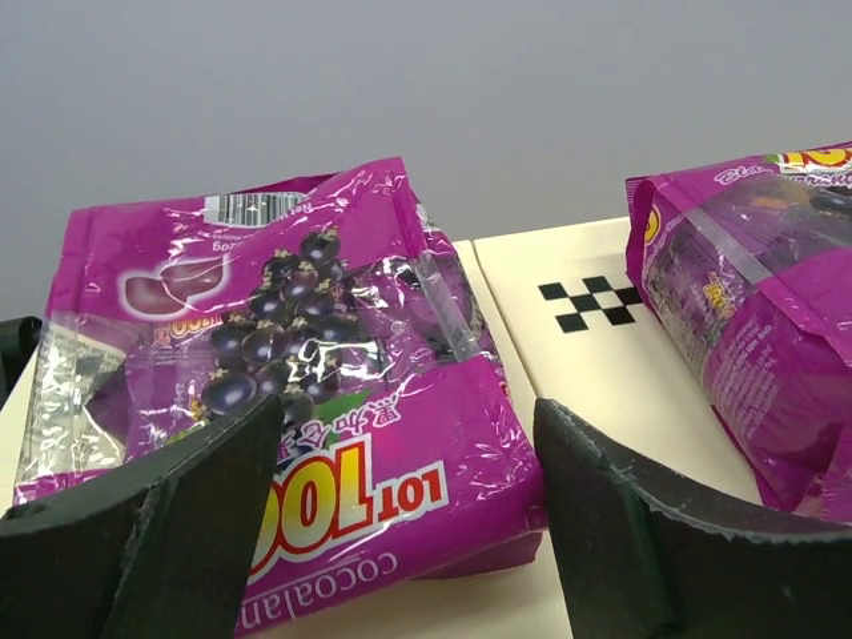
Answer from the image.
distance, fingertips to the large purple candy bag at (332,400): 2.1 cm
